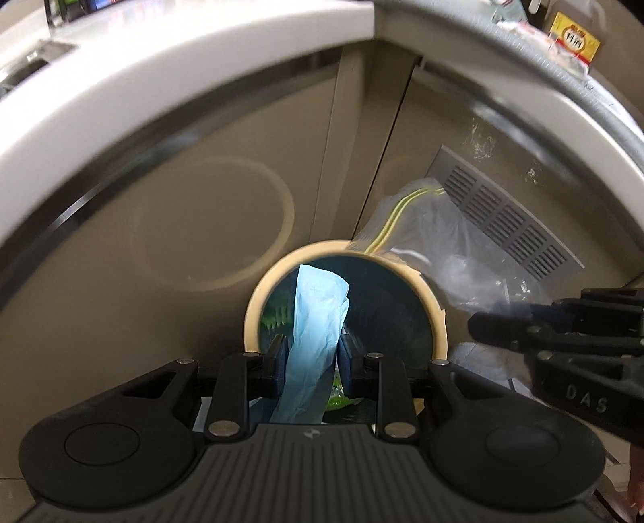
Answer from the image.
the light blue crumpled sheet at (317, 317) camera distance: 152 mm
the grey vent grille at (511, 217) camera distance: 294 mm
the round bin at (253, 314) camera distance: 382 mm
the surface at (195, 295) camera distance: 303 mm
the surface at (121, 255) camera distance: 178 mm
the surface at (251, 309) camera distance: 384 mm
